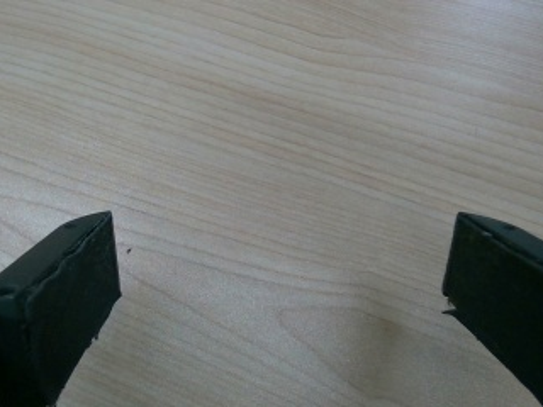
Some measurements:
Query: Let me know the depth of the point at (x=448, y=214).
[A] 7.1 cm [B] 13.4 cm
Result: B
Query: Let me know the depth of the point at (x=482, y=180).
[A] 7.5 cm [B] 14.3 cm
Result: B
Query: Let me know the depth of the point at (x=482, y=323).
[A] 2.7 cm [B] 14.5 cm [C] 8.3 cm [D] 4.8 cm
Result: C
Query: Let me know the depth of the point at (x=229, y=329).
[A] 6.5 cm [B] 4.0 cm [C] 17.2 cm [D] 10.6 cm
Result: D
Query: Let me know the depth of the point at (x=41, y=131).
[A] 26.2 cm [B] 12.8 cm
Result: B
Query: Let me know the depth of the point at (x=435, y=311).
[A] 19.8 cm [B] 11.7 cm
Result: B
